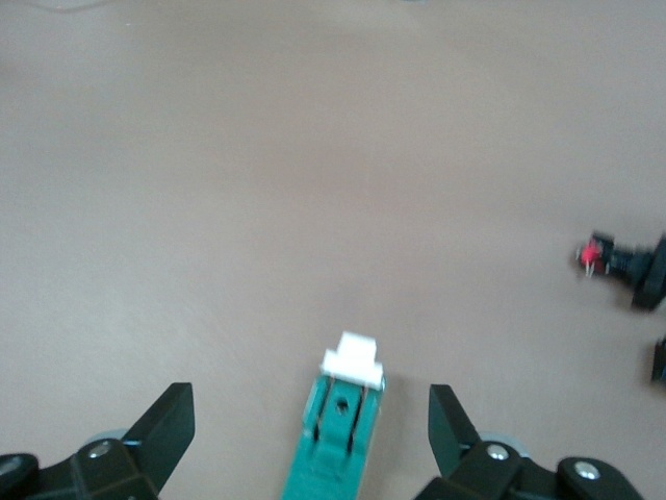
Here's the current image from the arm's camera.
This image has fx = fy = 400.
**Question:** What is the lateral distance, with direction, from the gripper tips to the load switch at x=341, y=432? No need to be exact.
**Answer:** Should be 14mm right.

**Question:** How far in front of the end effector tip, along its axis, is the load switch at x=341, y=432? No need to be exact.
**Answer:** About 70mm.

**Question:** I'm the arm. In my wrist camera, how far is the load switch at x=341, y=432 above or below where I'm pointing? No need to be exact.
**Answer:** Looks like 49mm down.

